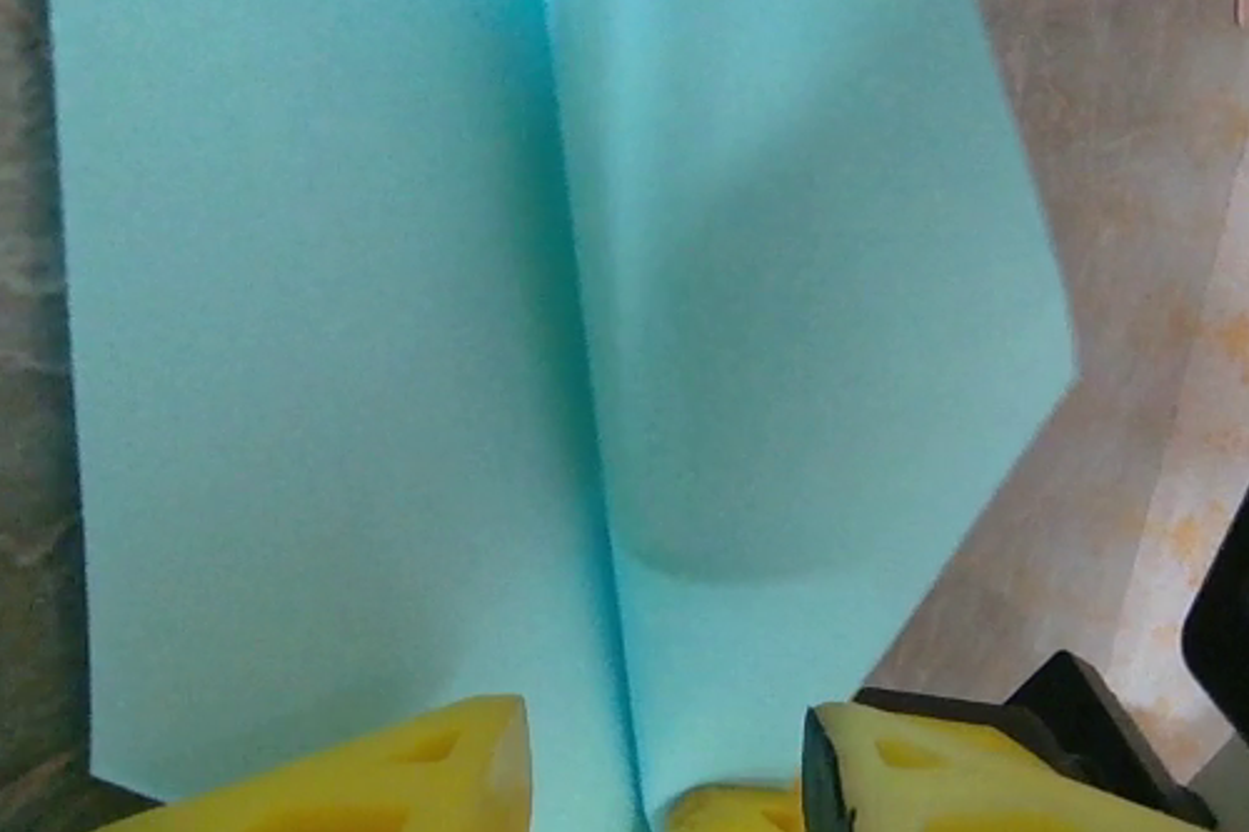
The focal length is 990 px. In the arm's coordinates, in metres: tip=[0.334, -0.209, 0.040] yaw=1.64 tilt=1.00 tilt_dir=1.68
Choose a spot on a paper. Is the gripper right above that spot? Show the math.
Paper: pixel (388, 116)
Spot straight below the gripper: (474, 664)
Gap right in the image ≈ -0.002 m
Gap up in the image ≈ 0.058 m
Image right, in the arm's axes = (cos(yaw), sin(yaw)) = (cos(1.64), sin(1.64)) = (-0.069, 0.998)
Image up, in the arm's axes = (-sin(yaw), cos(yaw)) = (-0.998, -0.069)
Move = gap right × image right + gap up × image up = -0.002 × (-0.069, 0.998) + 0.058 × (-0.998, -0.069) = (-0.058, -0.006) m
New position = tip + move = (0.334, -0.209) + (-0.058, -0.006) = (0.276, -0.215) m
Length of the move = √((-0.058)² + (-0.006)²) = 0.058 m
Lined up (within 0.02 m)? 0.058 ≥ 0.02, so no
